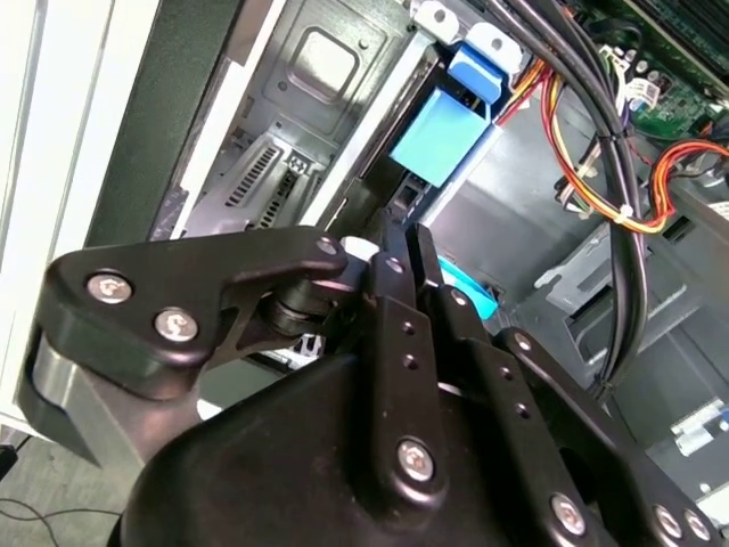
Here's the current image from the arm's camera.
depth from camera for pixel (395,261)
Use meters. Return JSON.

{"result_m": 0.128}

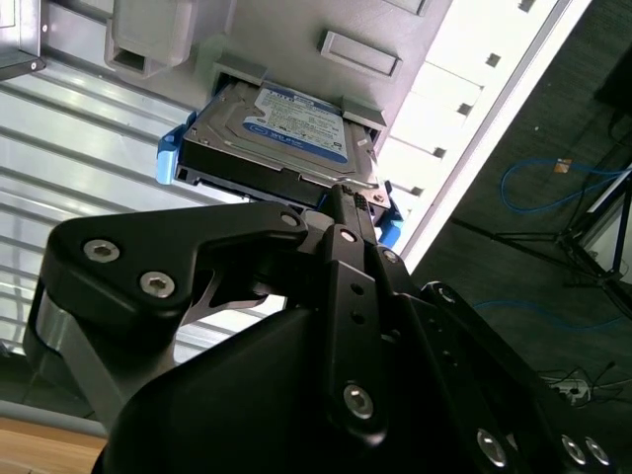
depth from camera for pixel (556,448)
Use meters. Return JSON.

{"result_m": 0.076}

